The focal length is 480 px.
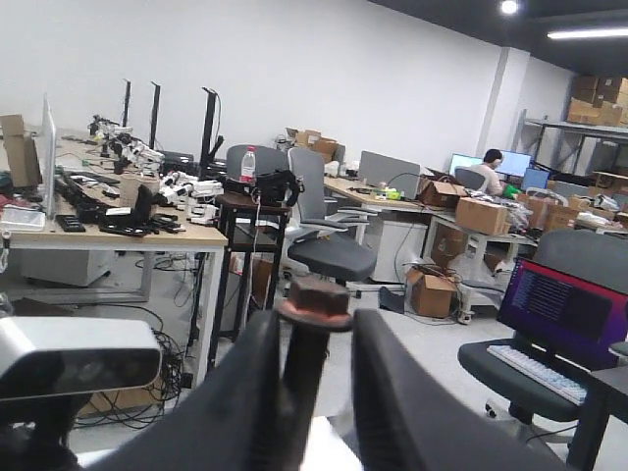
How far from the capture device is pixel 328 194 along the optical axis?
12.448ft

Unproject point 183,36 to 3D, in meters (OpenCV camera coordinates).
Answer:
(-1.114, -1.488, 4.071)

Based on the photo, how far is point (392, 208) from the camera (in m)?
3.450

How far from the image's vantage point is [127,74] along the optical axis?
13.027 feet

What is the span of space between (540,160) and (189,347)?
5.152m

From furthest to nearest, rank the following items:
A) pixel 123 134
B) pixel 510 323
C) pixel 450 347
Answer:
pixel 123 134 → pixel 450 347 → pixel 510 323

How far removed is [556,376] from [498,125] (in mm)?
4341

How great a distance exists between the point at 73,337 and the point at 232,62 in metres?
4.369

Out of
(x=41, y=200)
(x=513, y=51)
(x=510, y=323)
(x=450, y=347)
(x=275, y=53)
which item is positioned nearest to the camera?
(x=41, y=200)

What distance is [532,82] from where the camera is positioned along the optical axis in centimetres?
570.9

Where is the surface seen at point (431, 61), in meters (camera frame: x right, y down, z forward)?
(1.237, -1.624, 5.151)

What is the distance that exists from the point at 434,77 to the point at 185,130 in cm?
270.3

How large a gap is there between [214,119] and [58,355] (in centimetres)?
193.0

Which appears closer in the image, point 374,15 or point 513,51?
point 374,15

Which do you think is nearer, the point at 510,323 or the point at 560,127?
the point at 510,323

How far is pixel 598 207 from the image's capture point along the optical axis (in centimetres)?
431.1

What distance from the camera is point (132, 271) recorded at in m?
3.133

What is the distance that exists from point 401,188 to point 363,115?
1476 millimetres

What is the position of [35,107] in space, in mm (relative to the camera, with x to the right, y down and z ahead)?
(-2175, -825, 3771)

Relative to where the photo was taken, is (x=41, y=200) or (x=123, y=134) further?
(x=123, y=134)

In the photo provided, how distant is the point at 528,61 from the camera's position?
5603 mm

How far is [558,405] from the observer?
161.1 centimetres

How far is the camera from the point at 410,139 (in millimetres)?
5263
